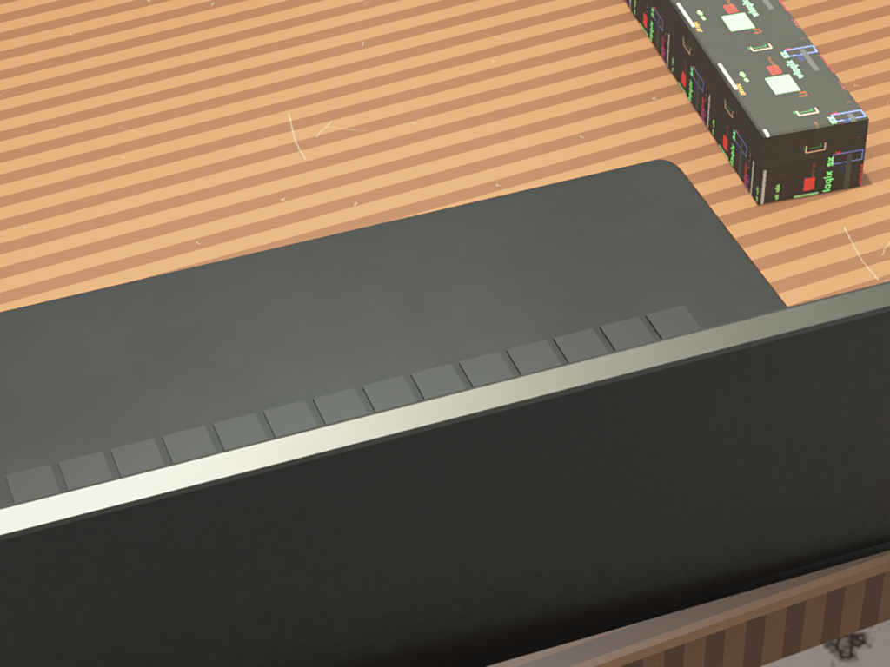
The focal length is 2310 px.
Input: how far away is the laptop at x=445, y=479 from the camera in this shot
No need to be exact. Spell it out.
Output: Fifty-nine centimetres.
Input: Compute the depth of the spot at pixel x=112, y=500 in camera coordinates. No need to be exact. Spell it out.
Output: Fifty-four centimetres.
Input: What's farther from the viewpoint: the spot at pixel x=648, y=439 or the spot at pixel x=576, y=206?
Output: The spot at pixel x=576, y=206.
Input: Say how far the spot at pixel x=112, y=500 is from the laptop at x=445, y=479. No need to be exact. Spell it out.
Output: Nine centimetres.
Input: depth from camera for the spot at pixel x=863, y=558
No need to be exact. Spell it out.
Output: Eighty centimetres.
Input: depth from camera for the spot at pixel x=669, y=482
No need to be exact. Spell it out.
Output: Sixty-six centimetres.
